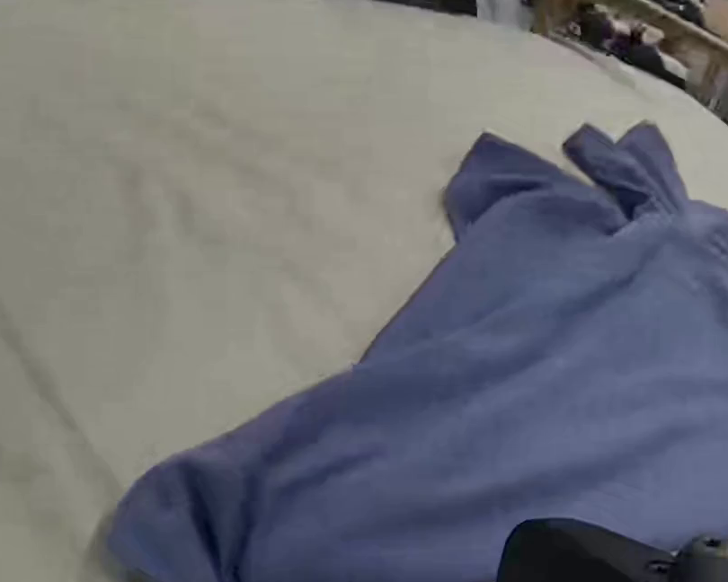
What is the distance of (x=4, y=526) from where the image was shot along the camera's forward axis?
13.0cm

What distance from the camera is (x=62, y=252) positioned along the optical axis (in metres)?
0.226

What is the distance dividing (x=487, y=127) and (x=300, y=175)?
0.827ft

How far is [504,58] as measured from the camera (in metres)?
0.772

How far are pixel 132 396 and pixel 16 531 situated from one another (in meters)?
0.071

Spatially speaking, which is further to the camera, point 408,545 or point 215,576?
point 408,545

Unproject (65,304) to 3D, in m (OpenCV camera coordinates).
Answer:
(-0.135, 0.007, 0.205)

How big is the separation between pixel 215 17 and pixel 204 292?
53.8 cm

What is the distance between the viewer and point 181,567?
5.33 inches

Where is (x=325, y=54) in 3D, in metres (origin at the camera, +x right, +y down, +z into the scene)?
(-0.033, -0.277, 0.564)

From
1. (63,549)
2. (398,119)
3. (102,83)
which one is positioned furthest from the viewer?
(398,119)

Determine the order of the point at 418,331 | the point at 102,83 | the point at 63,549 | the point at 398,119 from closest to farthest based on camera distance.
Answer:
1. the point at 63,549
2. the point at 418,331
3. the point at 102,83
4. the point at 398,119

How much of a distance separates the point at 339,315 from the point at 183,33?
460mm

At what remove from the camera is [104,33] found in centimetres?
48.1

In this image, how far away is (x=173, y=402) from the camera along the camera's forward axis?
0.621 feet

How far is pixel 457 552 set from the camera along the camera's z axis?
0.174 m

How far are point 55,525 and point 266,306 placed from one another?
13.8cm

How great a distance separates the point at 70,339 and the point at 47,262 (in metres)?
0.053

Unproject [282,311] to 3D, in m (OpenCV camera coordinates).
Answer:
(-0.039, 0.010, 0.244)

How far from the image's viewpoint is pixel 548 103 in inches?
25.24

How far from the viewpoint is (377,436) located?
7.47 inches

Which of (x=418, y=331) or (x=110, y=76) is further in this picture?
(x=110, y=76)

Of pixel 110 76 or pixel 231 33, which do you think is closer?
pixel 110 76
